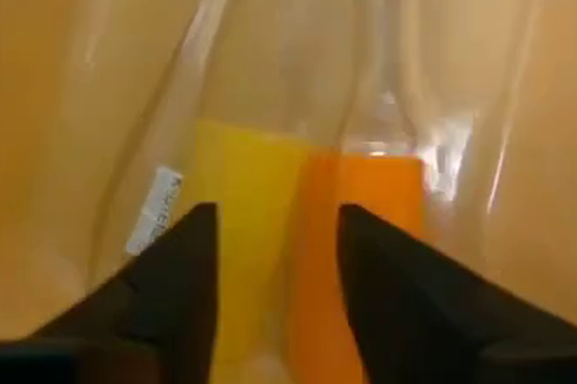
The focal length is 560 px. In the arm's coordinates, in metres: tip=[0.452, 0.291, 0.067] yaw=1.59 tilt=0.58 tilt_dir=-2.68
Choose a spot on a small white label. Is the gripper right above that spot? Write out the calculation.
Small white label: at (151, 206)
Spot straight below the gripper: (304, 227)
Error right in the picture ~ -0.041 m
Error up in the picture ~ 0.006 m
Picture right, in the arm's axes = (cos(yaw), sin(yaw)) = (cos(1.59), sin(1.59)) = (-0.019, 1.000)
Picture up, in the arm's axes = (-sin(yaw), cos(yaw)) = (-1.000, -0.019)
Move = error right * picture right + error up * picture up = -0.041 * (-0.019, 1.000) + 0.006 * (-1.000, -0.019) = (-0.005, -0.041) m
Target = tip + move = (0.452, 0.291) + (-0.005, -0.041) = (0.447, 0.250) m
Length of the move = sqrt((-0.005)**2 + (-0.041)**2) = 0.041 m
Lined up (within 0.02 m)? 0.041 >= 0.02, so no
